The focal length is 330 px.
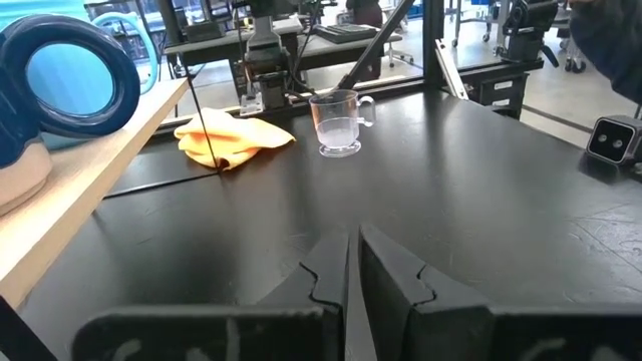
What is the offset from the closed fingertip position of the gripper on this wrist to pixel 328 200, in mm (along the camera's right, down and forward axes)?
(-4, 1, 286)

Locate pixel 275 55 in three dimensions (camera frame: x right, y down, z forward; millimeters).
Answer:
(-95, -253, 638)

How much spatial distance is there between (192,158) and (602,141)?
587 millimetres

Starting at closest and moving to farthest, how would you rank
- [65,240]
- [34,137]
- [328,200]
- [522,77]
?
[65,240]
[34,137]
[328,200]
[522,77]

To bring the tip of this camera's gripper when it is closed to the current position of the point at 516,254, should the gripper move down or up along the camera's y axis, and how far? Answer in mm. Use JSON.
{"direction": "down", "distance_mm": 42}

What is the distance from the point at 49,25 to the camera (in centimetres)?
16.3

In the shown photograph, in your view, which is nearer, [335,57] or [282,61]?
[282,61]

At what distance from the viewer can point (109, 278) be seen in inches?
12.74

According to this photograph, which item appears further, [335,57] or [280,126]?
[335,57]

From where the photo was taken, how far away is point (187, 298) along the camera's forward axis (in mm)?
287

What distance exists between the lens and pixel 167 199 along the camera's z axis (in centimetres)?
45.0

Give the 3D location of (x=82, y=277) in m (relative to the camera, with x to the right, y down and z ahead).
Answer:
(-0.248, 0.096, 0.331)

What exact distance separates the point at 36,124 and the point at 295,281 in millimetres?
187

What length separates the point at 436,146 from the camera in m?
0.477

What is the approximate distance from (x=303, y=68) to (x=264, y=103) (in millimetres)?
485

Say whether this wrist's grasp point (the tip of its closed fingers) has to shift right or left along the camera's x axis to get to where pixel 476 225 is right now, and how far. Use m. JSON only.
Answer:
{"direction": "right", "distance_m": 0.141}

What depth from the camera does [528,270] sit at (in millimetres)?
262

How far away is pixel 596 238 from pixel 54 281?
0.523 m

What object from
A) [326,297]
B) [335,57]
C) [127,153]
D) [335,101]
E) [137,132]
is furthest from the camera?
[335,57]

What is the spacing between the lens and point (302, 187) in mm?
431

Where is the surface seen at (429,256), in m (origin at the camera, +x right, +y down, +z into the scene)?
(0.096, 0.065, 0.291)

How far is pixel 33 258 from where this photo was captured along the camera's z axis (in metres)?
0.124

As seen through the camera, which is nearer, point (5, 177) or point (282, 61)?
point (5, 177)

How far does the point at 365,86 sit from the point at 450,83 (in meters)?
0.192

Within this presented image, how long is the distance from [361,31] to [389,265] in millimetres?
1215

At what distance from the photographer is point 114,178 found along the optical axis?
196mm

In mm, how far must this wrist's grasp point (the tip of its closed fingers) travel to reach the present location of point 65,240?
129
